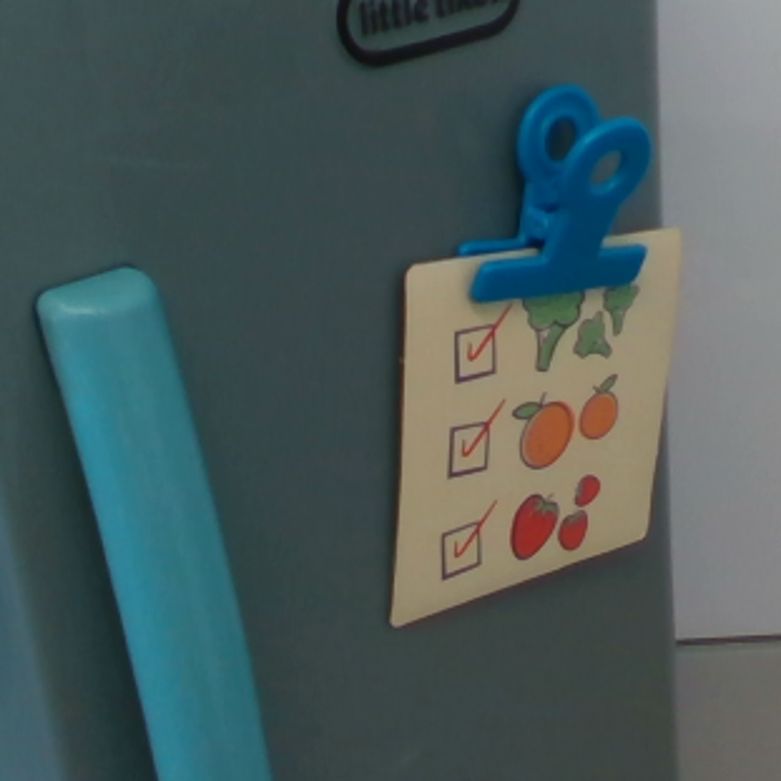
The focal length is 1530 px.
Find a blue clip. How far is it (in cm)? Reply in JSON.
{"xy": [578, 217], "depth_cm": 30.9}
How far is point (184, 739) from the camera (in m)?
0.244
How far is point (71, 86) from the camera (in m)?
0.235
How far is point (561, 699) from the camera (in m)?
0.354
